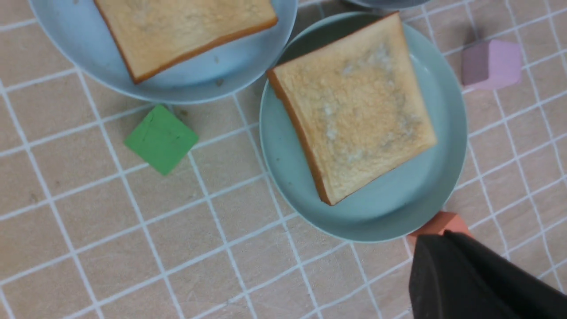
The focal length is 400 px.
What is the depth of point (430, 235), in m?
0.112
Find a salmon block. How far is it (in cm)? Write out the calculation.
Position in the image: (443, 223)
Endpoints: (406, 238), (464, 222)
Size in the image = √((464 - 406)² + (238 - 222)²) = 60 px
Actual size ≈ 4.9 cm
Depth = focal length · actual size / size in the image = 400 · 4.9 / 60 = 32.7 cm
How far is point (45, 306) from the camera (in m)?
0.269
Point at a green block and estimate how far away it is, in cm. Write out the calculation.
Position in the image: (162, 138)
Endpoints: (141, 121), (182, 158)
Size in the image = √((182 - 141)² + (158 - 121)²) = 55 px
Actual size ≈ 3.6 cm
Depth = focal length · actual size / size in the image = 400 · 3.6 / 55 = 26.2 cm
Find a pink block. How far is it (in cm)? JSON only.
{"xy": [491, 64], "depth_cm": 35.0}
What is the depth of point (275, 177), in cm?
30.9
